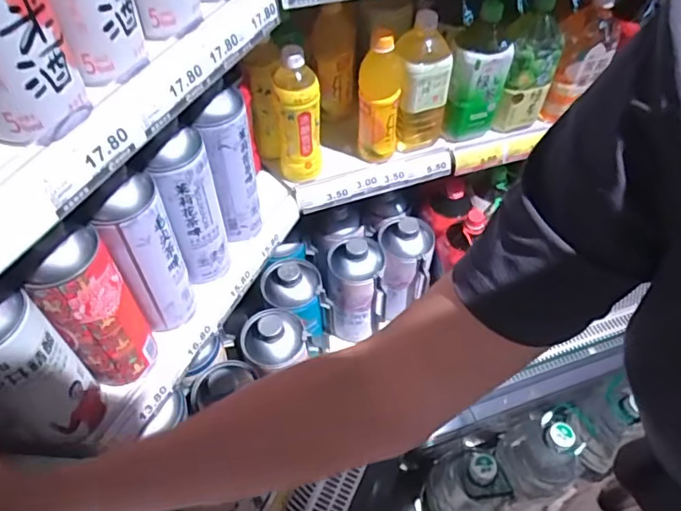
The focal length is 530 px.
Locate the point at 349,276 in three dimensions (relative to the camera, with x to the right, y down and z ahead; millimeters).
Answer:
(18, 39, 991)

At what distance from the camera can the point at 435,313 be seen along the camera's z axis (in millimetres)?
301

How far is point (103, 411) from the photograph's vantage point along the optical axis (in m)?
0.590

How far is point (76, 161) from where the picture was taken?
1.322ft

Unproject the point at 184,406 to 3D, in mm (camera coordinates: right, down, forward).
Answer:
(-246, 239, 834)

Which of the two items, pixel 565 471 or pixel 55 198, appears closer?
pixel 55 198

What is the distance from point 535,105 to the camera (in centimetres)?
87.2

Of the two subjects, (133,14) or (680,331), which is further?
(133,14)

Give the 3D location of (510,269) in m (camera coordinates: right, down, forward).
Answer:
(0.087, 0.007, 0.268)

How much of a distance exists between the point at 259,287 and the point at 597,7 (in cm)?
70.7

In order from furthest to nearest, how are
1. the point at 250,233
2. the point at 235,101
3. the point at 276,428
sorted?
the point at 250,233, the point at 235,101, the point at 276,428

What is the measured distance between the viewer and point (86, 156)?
1.344ft

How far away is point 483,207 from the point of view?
1080mm

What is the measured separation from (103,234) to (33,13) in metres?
0.215

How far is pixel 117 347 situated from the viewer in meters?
0.566

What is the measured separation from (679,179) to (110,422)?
0.607 meters

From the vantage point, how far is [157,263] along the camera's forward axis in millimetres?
575

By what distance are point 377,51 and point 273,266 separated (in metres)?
0.439

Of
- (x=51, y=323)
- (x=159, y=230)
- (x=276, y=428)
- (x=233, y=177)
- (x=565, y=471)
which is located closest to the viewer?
(x=276, y=428)

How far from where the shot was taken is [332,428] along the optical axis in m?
0.343

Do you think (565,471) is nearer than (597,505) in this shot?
No

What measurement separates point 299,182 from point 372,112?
15.6 centimetres

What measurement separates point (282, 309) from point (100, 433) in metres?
0.380
